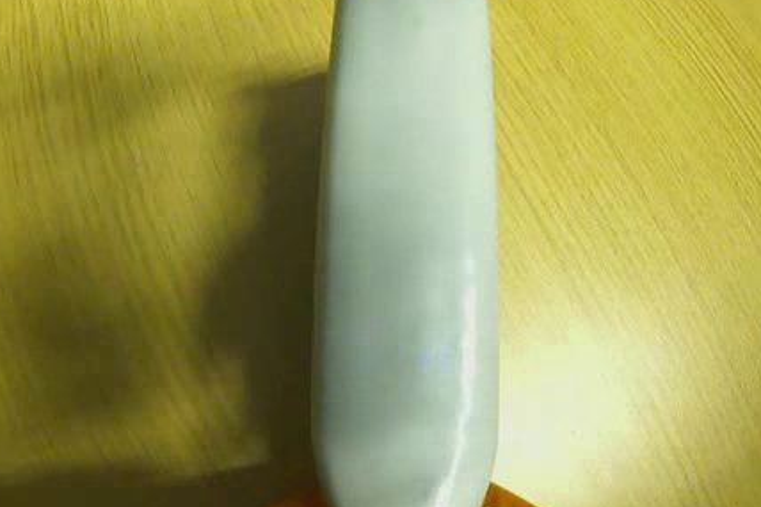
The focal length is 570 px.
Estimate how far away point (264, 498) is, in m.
0.14
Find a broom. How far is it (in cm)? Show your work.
Position in the image: (406, 255)
Opposite edges: (313, 410), (498, 410)
Size in the image = 498 - 313 = 185 px
Physical size ~ 3.4 cm
Distance = focal length * physical size / size in the image = 570 * 3.4 / 185 = 10.5 cm
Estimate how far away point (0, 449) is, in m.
0.13
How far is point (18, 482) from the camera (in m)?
0.12
